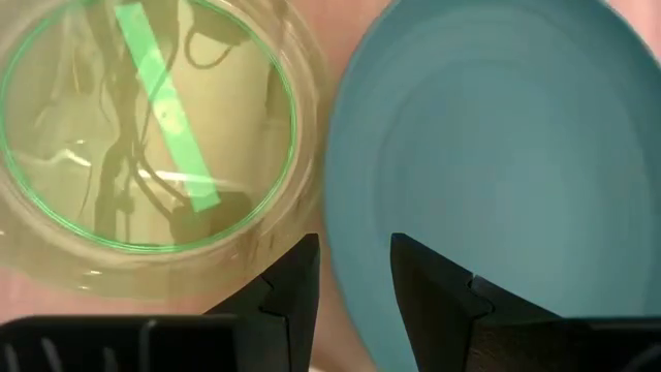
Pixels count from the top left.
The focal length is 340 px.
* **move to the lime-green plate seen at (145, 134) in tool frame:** 9 centimetres left, 3 centimetres up and 5 centimetres forward
